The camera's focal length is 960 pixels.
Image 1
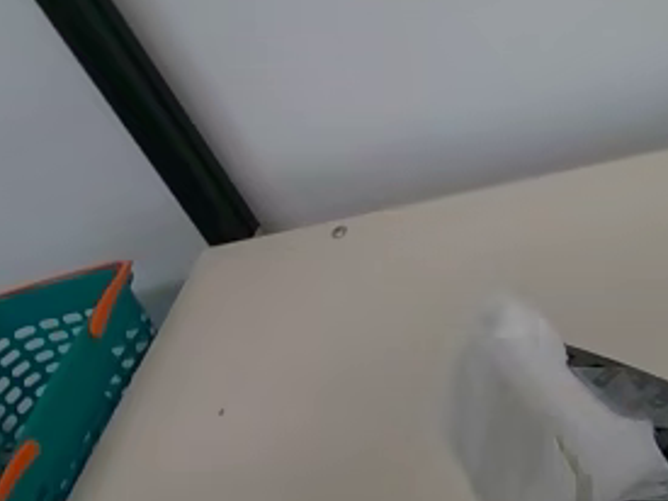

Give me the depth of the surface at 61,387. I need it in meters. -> 0.802
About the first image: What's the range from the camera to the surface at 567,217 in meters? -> 0.738
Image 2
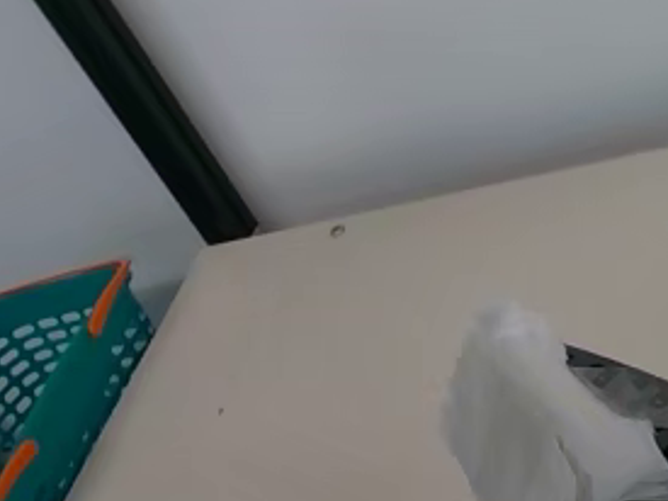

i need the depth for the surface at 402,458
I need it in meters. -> 0.631
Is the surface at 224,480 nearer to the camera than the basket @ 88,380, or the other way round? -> surface at 224,480
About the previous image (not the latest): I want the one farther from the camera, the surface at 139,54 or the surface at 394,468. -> surface at 139,54
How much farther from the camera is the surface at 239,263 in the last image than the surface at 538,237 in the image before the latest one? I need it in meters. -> 0.180
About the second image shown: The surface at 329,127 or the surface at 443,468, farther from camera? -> surface at 329,127
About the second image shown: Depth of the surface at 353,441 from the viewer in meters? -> 0.664
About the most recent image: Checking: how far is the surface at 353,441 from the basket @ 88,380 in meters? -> 0.286
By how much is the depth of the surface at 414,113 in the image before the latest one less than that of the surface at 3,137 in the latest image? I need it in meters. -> 0.179
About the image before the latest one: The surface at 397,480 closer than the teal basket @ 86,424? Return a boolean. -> true
